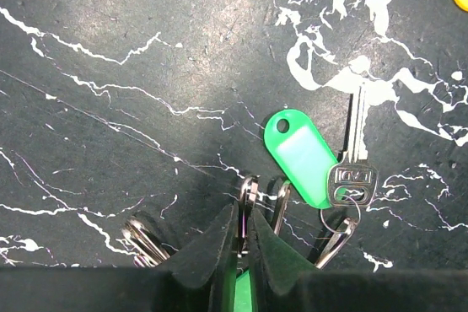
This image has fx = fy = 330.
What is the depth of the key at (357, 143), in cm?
14.5
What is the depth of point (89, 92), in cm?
13.9
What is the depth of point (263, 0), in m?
0.13
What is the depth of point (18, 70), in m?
0.14
